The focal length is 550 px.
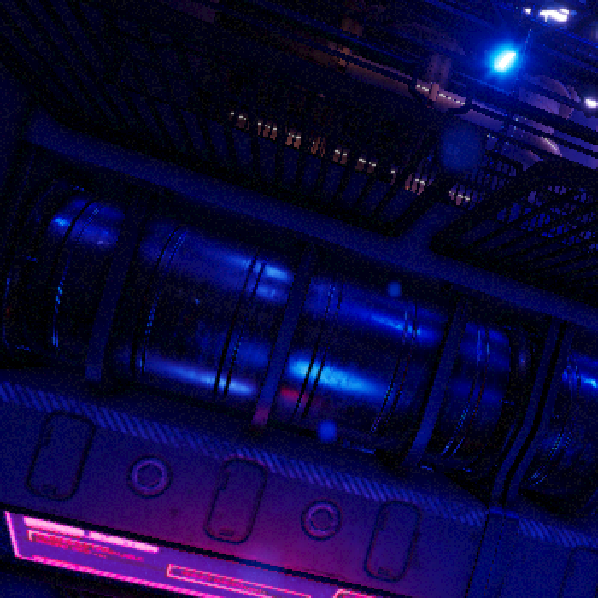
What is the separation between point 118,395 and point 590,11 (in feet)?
67.8

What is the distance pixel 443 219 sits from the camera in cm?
496

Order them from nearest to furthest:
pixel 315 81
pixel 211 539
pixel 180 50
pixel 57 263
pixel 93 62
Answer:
pixel 315 81
pixel 180 50
pixel 211 539
pixel 57 263
pixel 93 62

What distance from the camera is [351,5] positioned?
3000cm

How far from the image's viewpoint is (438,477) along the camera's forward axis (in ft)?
19.5

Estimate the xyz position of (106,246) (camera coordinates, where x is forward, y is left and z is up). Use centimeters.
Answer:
(519, 167, 42)

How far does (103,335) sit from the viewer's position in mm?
4939

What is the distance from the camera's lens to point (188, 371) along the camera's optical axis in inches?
207

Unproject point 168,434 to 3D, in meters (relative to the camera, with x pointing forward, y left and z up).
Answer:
(4.86, 1.11, -1.22)

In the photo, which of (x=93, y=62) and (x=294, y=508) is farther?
(x=93, y=62)

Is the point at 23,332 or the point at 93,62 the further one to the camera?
the point at 93,62

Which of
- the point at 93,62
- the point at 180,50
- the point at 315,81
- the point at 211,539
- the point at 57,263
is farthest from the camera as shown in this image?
the point at 93,62

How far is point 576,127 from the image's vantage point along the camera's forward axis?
525 cm

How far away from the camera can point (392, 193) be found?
3913mm

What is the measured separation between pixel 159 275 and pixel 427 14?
18.7 m

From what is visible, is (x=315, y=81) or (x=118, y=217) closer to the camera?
(x=315, y=81)

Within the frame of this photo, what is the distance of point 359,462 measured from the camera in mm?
5515

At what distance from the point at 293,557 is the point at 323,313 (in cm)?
226

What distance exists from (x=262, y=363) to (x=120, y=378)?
1680 mm

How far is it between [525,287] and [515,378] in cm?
92

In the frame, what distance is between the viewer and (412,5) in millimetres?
19940

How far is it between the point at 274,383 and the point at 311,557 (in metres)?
1.62

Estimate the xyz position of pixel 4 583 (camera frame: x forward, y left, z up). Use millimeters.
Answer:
(6129, 3174, -3142)
